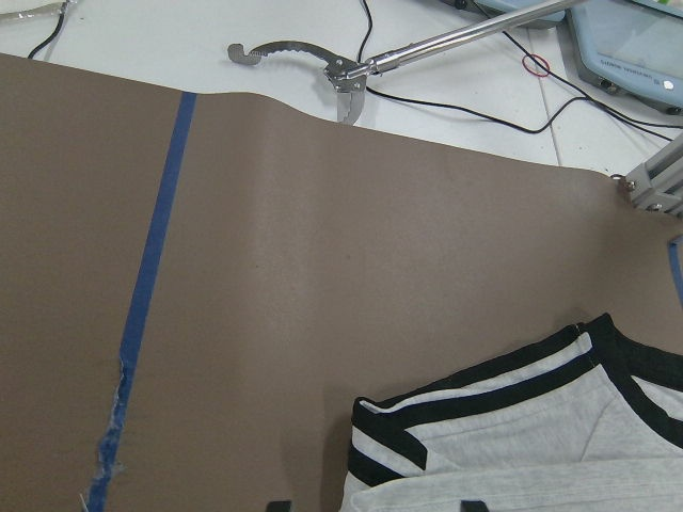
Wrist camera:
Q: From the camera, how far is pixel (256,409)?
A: Close to 12.0 inches.
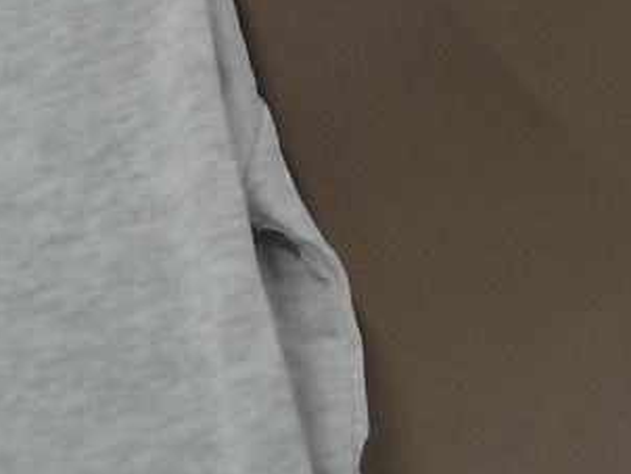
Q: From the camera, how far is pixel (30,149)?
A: Close to 8.8 inches.
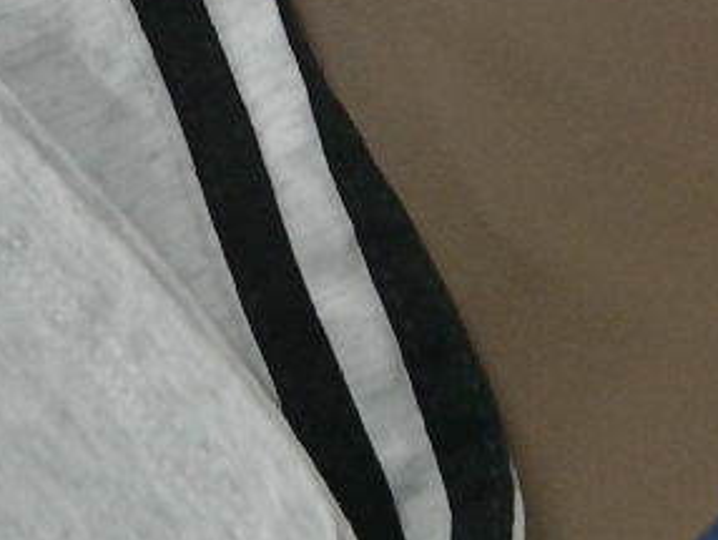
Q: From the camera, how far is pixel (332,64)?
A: Close to 7.4 inches.
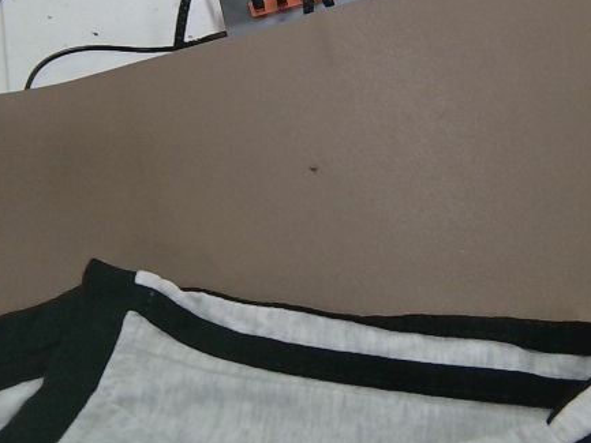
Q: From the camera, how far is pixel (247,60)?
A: Close to 11.4 inches.
